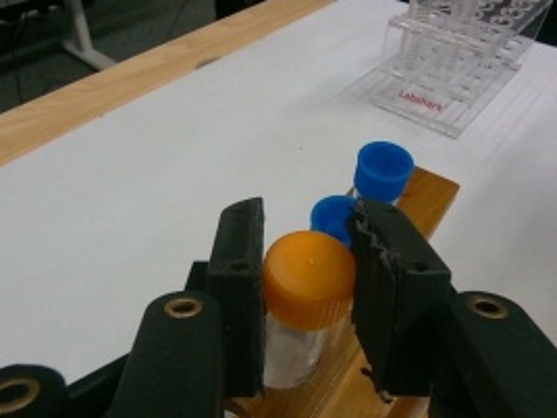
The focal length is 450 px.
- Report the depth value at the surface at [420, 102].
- 36.7cm.
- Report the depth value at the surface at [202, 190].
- 30.2cm.
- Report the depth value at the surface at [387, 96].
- 39.5cm.
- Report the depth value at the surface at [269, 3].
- 60.6cm.
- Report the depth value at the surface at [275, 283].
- 8.6cm.
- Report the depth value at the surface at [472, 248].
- 27.7cm.
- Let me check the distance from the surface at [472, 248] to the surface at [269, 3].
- 46.2cm.
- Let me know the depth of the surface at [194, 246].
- 26.6cm.
